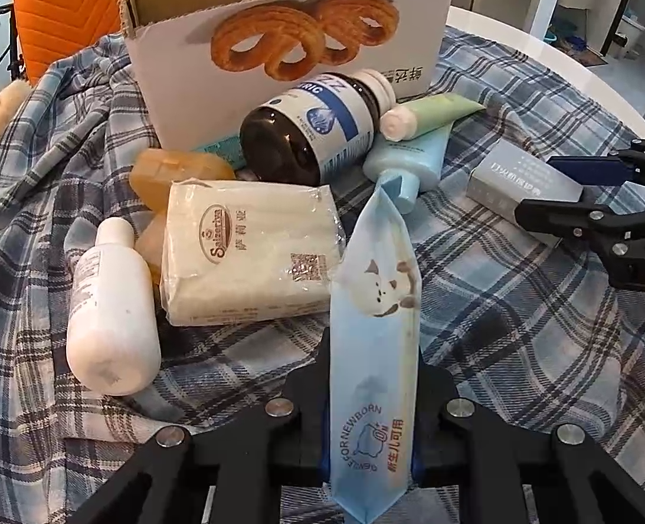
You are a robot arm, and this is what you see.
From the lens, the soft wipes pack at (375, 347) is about 7.8 centimeters away.
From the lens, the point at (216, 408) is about 13.4 centimeters away.
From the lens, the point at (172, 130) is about 19.1 centimeters away.
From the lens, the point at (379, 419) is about 7.3 centimeters away.
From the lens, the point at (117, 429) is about 11.8 centimeters away.
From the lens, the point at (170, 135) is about 19.3 centimeters away.
